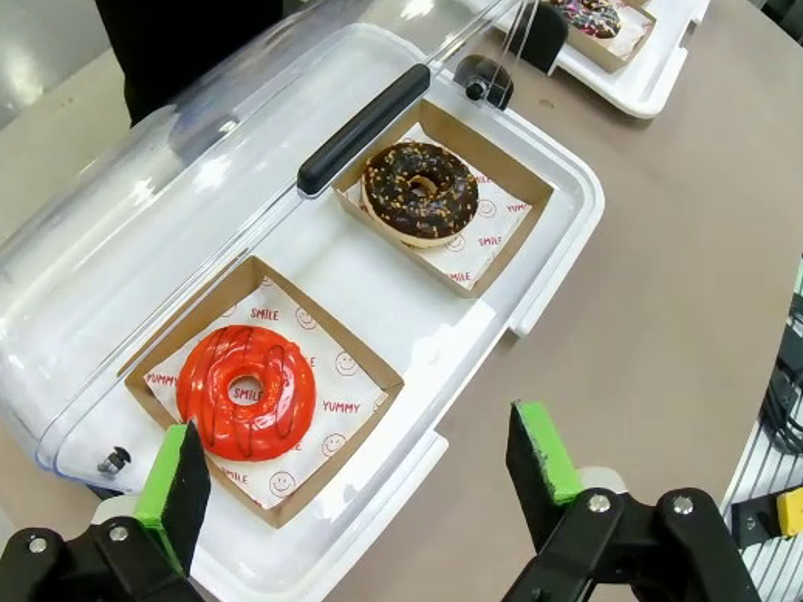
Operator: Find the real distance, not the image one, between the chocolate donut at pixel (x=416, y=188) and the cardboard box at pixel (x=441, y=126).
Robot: The distance is about 7.3 cm.
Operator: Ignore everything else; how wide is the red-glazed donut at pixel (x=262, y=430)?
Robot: About 9.2 cm across.
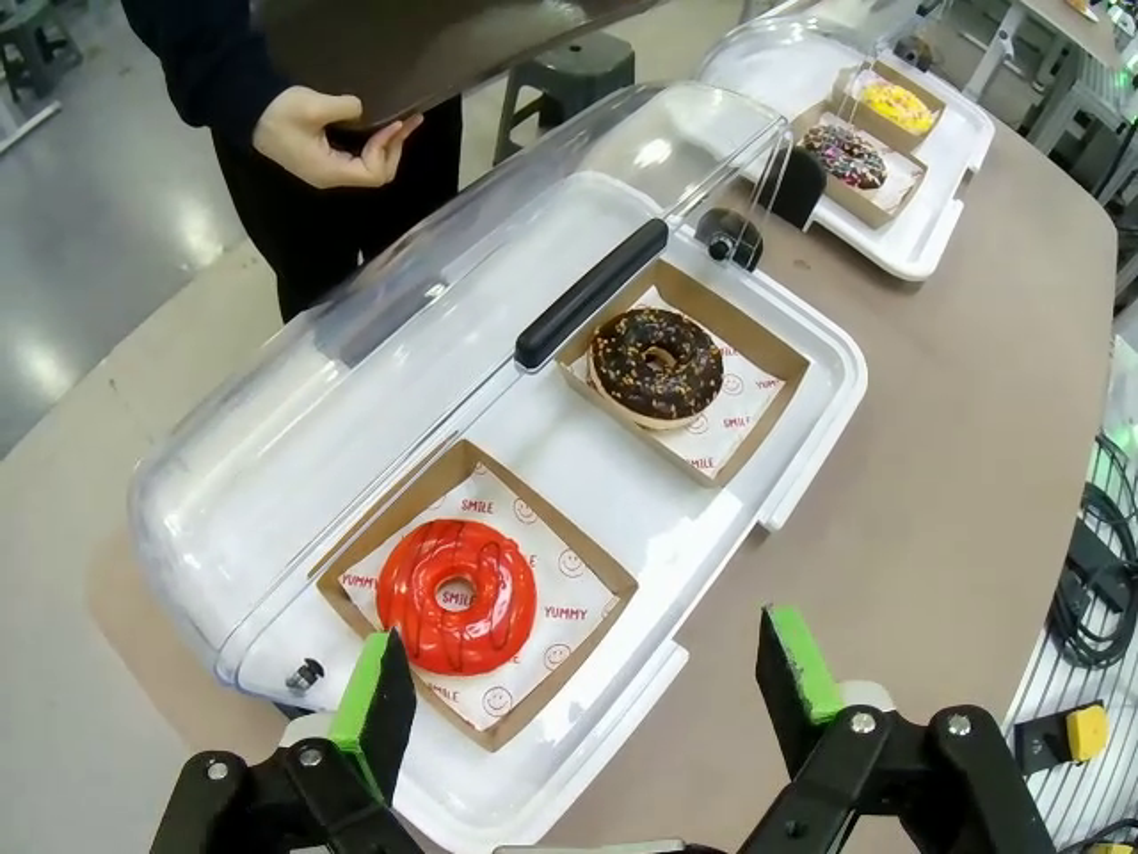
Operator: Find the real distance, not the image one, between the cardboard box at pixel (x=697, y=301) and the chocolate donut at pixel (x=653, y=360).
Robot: The distance is about 7.1 cm.
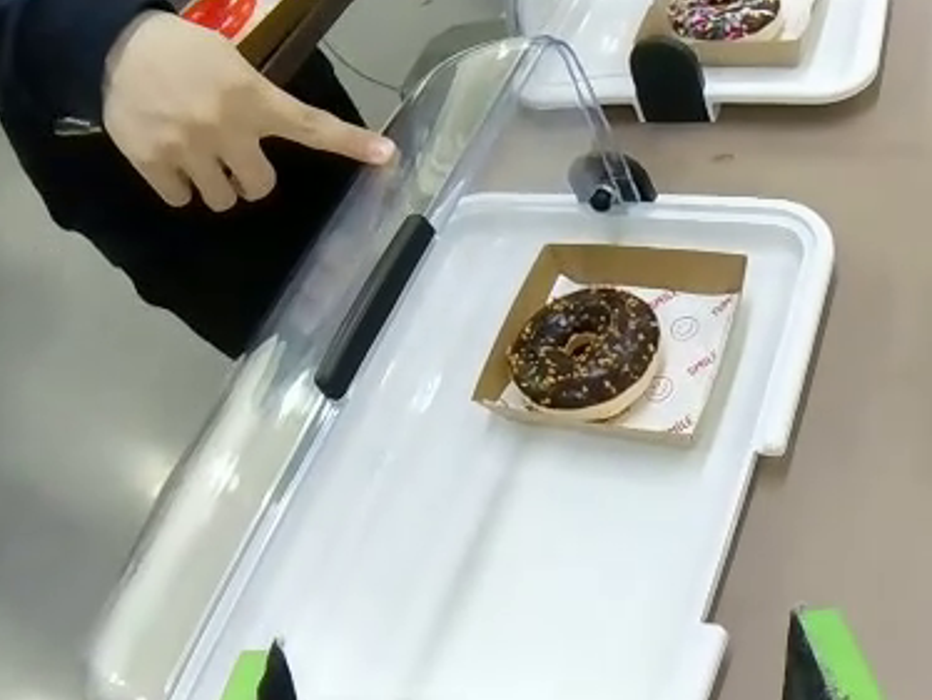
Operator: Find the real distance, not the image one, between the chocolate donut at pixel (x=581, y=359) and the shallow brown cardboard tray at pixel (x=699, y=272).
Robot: The distance is about 10.1 cm.
